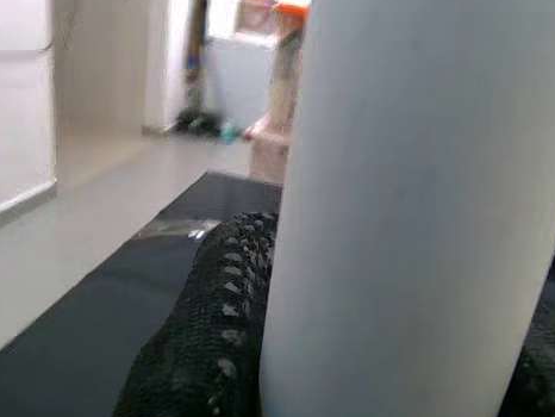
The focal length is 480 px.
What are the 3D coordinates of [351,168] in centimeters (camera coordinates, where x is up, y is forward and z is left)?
(0.4, 5.2, -0.8)

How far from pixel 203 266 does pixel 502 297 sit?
41 mm

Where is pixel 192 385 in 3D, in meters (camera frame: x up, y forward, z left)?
(-0.020, 0.056, 0.010)

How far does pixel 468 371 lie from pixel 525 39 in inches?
1.38

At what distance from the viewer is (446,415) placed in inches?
2.08

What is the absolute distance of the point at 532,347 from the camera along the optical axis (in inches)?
2.36

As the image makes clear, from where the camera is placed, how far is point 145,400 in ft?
0.180

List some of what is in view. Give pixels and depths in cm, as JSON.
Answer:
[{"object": "white leg", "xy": [446, 175], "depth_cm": 4.9}]

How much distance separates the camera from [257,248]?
7.6 centimetres

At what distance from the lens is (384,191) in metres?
0.050

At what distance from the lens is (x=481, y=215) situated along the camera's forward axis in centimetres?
4.9

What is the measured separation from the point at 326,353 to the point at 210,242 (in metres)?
0.031

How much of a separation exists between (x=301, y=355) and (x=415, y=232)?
0.019 meters

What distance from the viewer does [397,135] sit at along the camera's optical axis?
5.0 centimetres

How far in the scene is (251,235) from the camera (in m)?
0.078
